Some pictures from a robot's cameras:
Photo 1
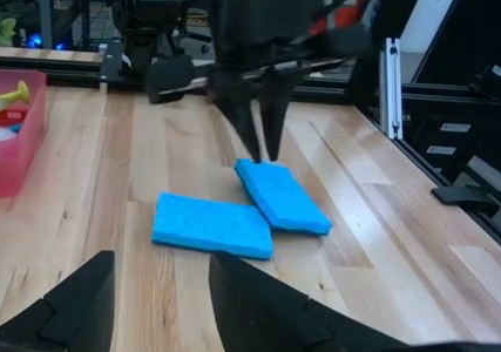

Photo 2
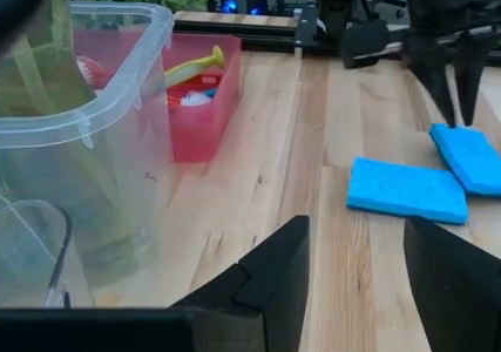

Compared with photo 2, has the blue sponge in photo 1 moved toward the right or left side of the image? left
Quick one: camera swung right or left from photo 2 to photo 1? right
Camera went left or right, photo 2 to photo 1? right
